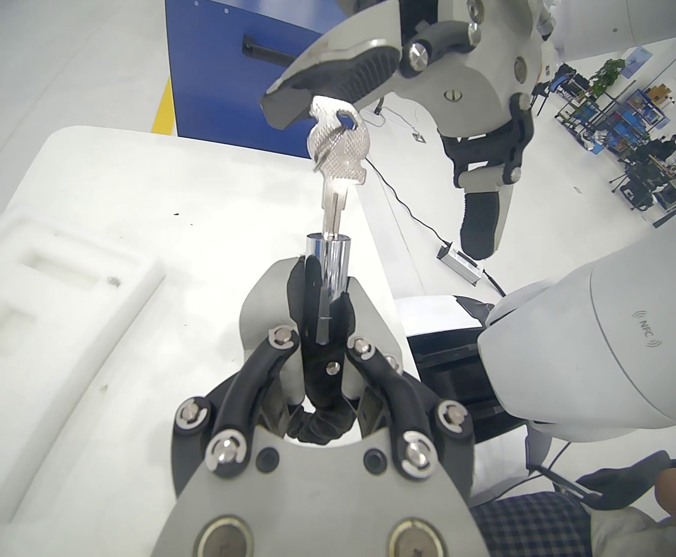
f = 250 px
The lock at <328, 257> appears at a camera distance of 10.3 cm.
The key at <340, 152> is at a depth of 9.6 cm.
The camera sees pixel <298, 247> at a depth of 45.6 cm.
